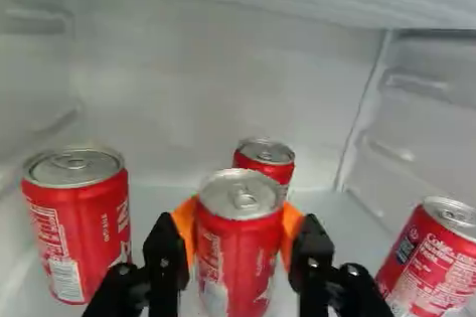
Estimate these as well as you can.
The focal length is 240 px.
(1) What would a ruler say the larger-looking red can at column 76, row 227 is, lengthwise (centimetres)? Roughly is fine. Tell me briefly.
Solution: 11 cm.
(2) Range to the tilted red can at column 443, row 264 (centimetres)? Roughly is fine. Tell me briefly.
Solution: Maybe 16 cm.
